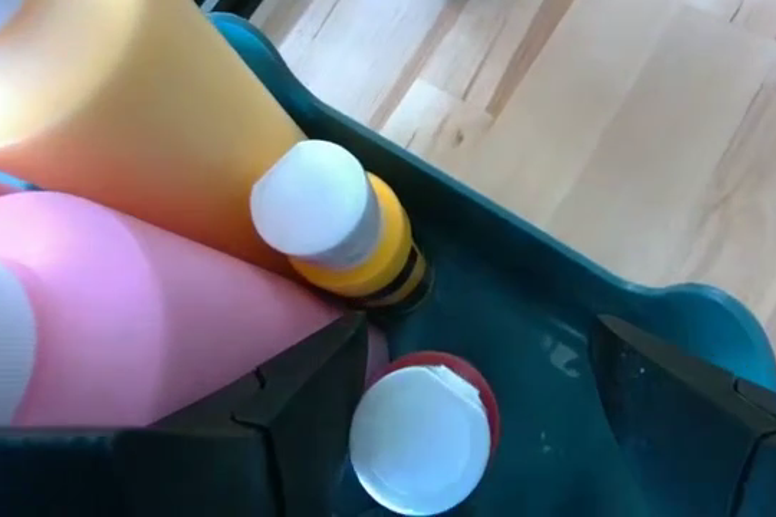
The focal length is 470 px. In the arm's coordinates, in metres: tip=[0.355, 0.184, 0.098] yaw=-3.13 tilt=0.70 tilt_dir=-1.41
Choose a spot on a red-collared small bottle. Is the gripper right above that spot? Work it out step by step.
Red-collared small bottle: at (423, 434)
Where the gripper would land: (490, 377)
Error right in the picture ~ -0.010 m
Error up in the picture ~ -0.020 m
Picture right, in the arm's axes = (cos(yaw), sin(yaw)) = (cos(-3.13), sin(-3.13)) = (-1.000, -0.012)
Picture up, in the arm's axes = (-sin(yaw), cos(yaw)) = (0.012, -1.000)
Move = error right * picture right + error up * picture up = -0.010 * (-1.000, -0.012) + (-0.020) * (0.012, -1.000) = (0.010, 0.020) m
Target = tip + move = (0.355, 0.184) + (0.010, 0.020) = (0.365, 0.204) m
Distance to move = sqrt(0.010**2 + 0.020**2) = 0.022 m
Lined up (within 0.02 m)? 0.022 >= 0.02, so no
